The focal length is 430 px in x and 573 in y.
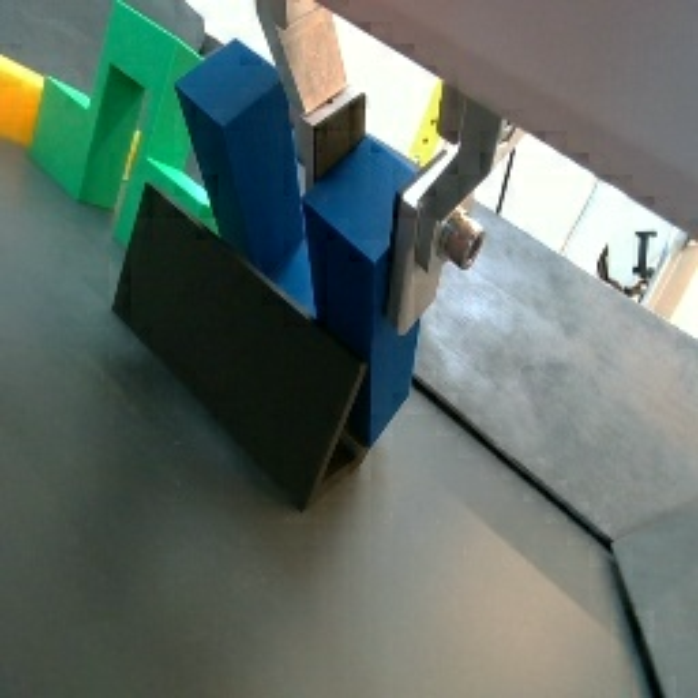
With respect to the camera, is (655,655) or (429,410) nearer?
(655,655)

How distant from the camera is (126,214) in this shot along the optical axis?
26.6 centimetres

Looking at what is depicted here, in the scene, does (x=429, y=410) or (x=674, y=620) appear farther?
(x=429, y=410)

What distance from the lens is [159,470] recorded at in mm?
137

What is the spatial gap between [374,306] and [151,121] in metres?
0.20

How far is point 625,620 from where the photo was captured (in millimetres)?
239

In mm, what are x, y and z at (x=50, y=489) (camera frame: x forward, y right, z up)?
(110, -76, -27)

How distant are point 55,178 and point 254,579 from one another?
28.1 centimetres

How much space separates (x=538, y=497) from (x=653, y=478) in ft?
0.33

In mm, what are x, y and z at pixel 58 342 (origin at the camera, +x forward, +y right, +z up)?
(159, -106, 3)

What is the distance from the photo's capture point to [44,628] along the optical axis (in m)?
0.09

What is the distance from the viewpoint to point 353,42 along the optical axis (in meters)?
1.35

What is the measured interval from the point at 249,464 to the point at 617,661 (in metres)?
0.19

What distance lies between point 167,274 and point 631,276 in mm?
1075

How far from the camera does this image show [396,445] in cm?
25.7

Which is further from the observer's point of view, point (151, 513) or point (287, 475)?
point (287, 475)

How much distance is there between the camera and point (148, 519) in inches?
4.73

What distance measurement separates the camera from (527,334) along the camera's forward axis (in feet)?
1.31

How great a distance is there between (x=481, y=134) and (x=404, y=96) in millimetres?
1357

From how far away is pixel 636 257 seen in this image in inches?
37.64

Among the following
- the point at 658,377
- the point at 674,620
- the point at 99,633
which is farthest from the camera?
the point at 658,377

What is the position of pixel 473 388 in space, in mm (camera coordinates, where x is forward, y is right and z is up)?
(372, 115, -24)

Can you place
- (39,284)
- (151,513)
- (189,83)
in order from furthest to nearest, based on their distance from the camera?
(39,284), (189,83), (151,513)
